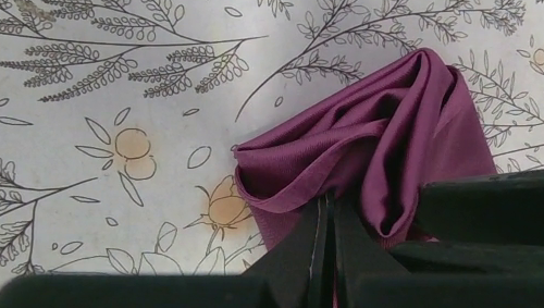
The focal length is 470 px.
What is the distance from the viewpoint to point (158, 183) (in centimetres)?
16.2

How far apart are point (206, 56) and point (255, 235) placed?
0.07 meters

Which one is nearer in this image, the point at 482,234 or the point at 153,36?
the point at 482,234

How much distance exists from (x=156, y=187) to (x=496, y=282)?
5.53 inches

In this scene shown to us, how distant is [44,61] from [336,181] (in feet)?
0.31

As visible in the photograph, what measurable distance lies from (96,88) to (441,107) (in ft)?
0.37

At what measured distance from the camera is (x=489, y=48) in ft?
0.60

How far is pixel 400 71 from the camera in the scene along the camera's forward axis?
168mm

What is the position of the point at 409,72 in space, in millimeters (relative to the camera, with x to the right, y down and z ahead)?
(51, -30, 167)

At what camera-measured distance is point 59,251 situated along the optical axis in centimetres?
15.8

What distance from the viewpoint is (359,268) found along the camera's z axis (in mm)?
85

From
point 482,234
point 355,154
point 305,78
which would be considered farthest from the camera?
point 305,78

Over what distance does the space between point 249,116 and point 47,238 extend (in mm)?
74

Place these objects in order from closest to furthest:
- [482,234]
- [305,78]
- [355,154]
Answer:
[482,234], [355,154], [305,78]

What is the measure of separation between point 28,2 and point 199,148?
0.214 ft

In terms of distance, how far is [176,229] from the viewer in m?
0.17

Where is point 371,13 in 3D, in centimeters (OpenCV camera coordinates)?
(3.7, -5.2, 17.0)

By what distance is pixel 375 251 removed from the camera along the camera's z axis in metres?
0.09

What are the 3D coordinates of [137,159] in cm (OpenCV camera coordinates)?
(-4.3, 0.2, 15.9)

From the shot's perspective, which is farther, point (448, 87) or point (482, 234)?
point (448, 87)

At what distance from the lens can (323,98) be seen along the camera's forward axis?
0.559 ft

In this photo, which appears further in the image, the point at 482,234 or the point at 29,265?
the point at 29,265

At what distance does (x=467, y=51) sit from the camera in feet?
0.60
